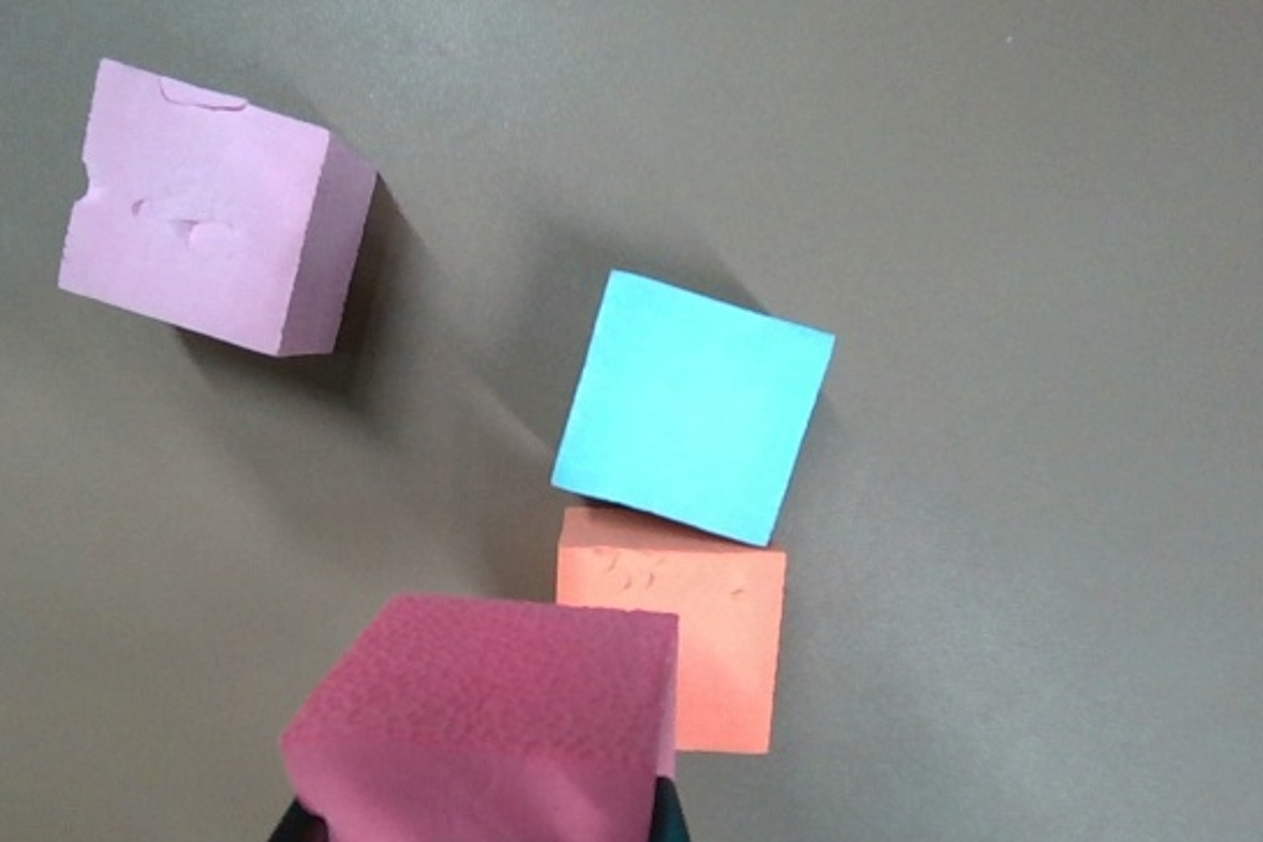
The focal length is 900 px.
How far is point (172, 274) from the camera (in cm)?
23.5
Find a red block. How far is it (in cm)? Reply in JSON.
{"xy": [496, 806], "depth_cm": 12.8}
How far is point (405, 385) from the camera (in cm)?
29.7
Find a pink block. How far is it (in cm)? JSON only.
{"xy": [211, 207], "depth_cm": 23.2}
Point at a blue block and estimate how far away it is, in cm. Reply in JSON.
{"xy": [695, 405], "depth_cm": 23.6}
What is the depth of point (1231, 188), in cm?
27.4
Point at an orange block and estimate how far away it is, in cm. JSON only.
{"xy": [729, 653], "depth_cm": 24.9}
